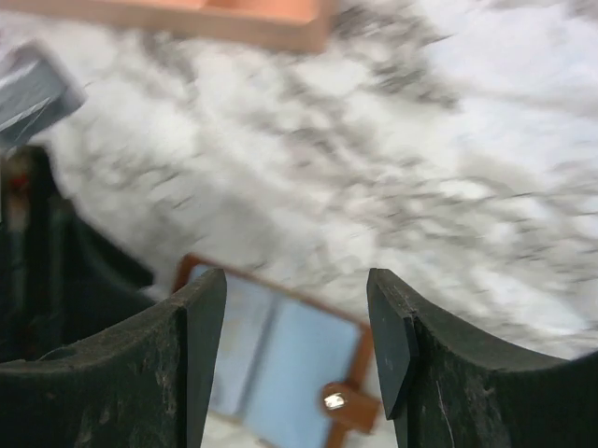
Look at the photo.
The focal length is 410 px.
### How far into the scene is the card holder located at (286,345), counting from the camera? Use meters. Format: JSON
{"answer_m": 0.280}

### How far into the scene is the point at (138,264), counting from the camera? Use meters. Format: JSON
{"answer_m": 0.293}

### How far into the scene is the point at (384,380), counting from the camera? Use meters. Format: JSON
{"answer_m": 0.120}

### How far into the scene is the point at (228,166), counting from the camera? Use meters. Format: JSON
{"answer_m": 0.314}

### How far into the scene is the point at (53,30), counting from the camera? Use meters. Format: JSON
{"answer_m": 0.369}

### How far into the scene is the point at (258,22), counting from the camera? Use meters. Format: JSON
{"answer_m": 0.285}

